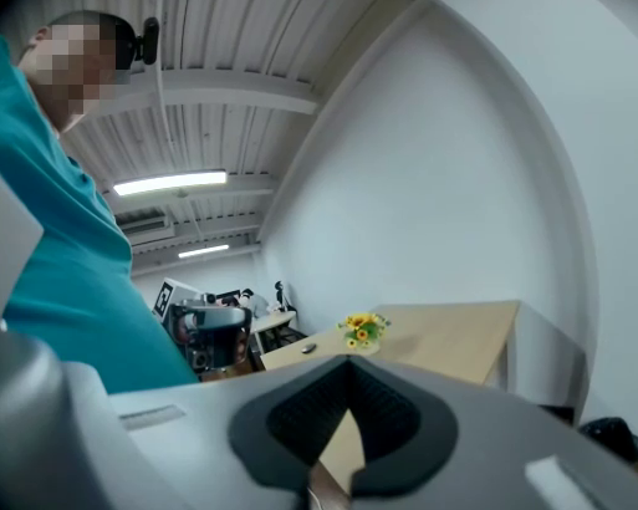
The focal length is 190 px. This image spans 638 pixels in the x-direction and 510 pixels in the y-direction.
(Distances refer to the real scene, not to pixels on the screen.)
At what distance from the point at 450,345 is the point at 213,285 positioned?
19.567ft

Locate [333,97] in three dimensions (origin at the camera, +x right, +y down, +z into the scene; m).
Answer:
(0.091, -1.434, 1.429)

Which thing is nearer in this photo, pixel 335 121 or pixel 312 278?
pixel 335 121

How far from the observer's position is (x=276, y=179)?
3110 mm

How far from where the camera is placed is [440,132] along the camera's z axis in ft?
2.655

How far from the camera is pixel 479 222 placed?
2.364 ft

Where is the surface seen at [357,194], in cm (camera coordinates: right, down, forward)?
(31.8, -51.6, 152.5)

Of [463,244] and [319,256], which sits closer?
[463,244]

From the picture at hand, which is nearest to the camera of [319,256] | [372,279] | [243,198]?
[372,279]

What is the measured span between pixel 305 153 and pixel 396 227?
1624 mm

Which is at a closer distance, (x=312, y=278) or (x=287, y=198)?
(x=312, y=278)

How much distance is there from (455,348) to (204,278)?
6078 millimetres

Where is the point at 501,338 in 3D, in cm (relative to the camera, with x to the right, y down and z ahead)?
(59.2, 27.1, 40.0)

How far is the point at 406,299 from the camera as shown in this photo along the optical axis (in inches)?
47.89

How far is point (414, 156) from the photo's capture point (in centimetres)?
99.5

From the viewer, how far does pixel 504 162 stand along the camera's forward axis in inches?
21.90

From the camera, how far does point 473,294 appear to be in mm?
781

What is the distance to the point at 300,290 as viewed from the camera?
3.148m

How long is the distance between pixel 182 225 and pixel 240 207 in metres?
1.418

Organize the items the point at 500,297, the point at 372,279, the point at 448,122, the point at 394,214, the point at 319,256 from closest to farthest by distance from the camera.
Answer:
the point at 500,297 → the point at 448,122 → the point at 394,214 → the point at 372,279 → the point at 319,256

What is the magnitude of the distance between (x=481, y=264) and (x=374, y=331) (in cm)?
66.6

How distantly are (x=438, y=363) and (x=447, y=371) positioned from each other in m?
0.050

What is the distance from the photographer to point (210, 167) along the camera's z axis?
2477 millimetres
